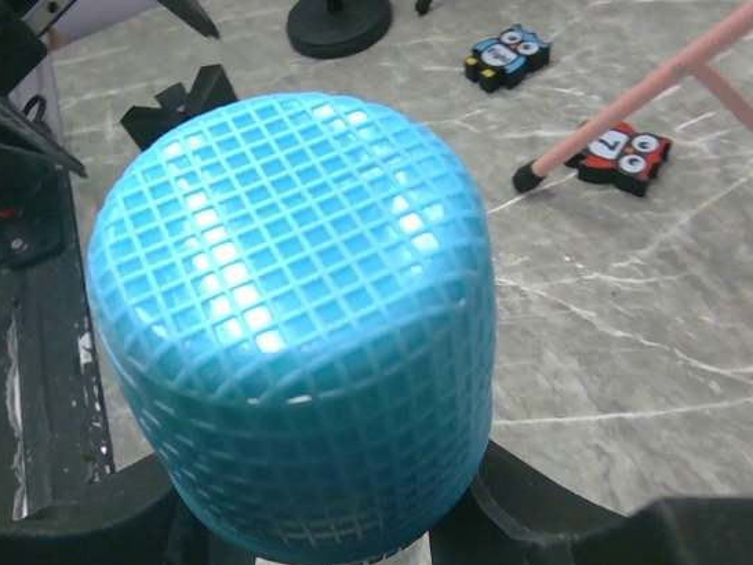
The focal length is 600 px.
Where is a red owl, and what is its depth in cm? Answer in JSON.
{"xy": [621, 159], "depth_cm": 45.7}
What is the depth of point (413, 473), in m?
0.07
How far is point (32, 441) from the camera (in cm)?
44.4
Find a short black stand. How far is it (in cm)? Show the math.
Position in the image: (337, 28)
Edges: (287, 29), (388, 29)
Size in the image = 388 - 287 = 101 px
Actual size: about 10.7 cm
Distance = focal length * actual size / size in the image = 600 * 10.7 / 101 = 63.6 cm
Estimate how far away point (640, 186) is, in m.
0.45
